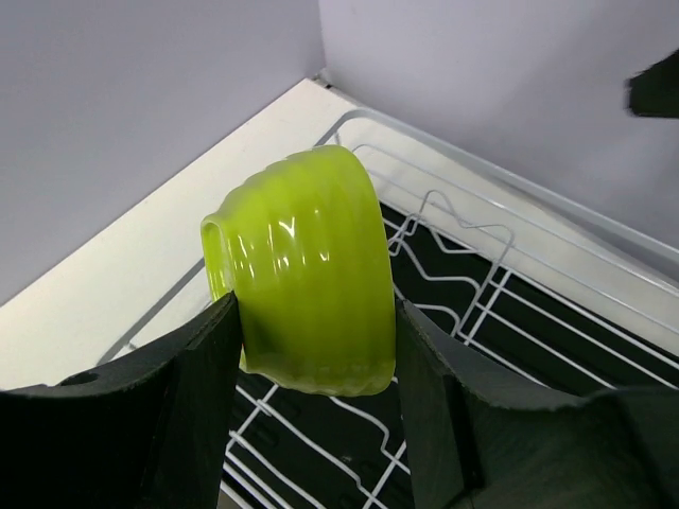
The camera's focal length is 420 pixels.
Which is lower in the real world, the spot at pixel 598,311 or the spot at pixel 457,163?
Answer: The one that's lower is the spot at pixel 457,163.
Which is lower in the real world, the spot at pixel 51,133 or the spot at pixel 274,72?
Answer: The one that's lower is the spot at pixel 274,72.
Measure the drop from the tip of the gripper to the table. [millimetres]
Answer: The tool tip's height over the table is 268 mm.
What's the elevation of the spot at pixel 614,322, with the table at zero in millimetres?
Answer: Relative to the table, the height of the spot at pixel 614,322 is 40 mm.
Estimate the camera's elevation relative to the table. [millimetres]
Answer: The lens's height over the table is 407 mm.
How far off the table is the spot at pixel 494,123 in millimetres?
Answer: The spot at pixel 494,123 is 37 mm above the table.
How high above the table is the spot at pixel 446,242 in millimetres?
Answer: The spot at pixel 446,242 is 47 mm above the table.
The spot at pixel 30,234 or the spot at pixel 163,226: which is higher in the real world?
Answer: Of the spot at pixel 30,234 and the spot at pixel 163,226, the spot at pixel 30,234 is higher.
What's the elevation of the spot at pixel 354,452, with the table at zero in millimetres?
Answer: Measured up from the table, the spot at pixel 354,452 is at 56 mm.
